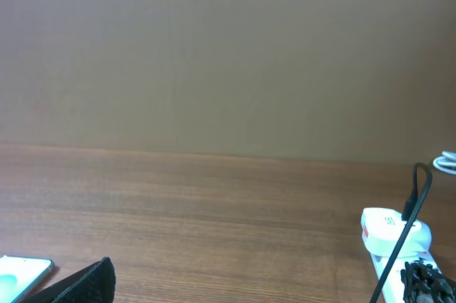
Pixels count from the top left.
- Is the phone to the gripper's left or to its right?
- left
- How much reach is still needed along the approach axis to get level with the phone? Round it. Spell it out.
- seventeen centimetres
